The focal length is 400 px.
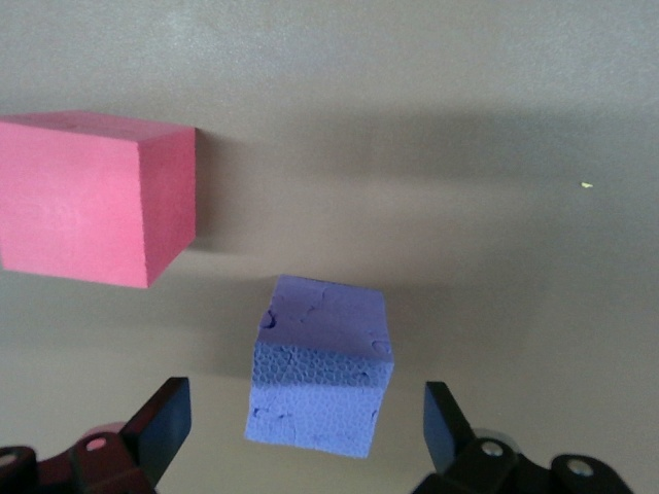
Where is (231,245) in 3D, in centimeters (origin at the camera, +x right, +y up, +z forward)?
(-5.5, 0.3, 21.7)

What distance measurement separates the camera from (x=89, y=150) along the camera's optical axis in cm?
14.1

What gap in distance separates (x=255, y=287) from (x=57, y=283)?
116mm

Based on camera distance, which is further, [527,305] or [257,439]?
[527,305]

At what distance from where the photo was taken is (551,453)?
0.883 ft

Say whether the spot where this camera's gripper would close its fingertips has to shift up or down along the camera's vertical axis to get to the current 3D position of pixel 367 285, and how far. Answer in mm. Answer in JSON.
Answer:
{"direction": "up", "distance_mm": 43}

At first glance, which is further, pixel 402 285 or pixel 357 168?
pixel 402 285

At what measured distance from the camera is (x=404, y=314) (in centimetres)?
23.1

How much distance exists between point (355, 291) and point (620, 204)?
5.65 inches

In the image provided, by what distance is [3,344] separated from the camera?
0.247m

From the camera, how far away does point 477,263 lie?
0.217 meters

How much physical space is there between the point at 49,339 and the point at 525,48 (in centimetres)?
30.6

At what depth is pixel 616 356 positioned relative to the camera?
23.8 cm

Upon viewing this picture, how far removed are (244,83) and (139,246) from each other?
0.089 metres

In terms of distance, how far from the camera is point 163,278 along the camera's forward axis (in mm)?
226

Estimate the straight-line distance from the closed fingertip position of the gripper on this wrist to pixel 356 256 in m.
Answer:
0.083

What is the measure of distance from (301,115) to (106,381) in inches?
8.24

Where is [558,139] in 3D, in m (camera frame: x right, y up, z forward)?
(0.109, 0.054, 0.191)

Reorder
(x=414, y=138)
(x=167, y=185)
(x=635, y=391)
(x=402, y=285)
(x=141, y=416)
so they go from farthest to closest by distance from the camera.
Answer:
(x=635, y=391), (x=402, y=285), (x=414, y=138), (x=167, y=185), (x=141, y=416)

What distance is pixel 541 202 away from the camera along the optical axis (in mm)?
203

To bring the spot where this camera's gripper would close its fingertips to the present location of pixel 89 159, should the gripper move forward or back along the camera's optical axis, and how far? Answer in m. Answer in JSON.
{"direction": "back", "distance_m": 0.022}

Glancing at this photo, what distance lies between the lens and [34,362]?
252 millimetres

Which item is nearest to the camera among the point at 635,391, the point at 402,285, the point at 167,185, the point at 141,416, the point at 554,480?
the point at 554,480

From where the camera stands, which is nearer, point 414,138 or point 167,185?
point 167,185

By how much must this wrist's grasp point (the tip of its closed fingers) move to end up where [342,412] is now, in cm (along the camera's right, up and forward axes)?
(1.5, -1.1, 1.7)

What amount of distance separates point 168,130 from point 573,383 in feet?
0.883

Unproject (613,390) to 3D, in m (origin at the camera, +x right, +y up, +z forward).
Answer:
(0.176, -0.087, 0.248)
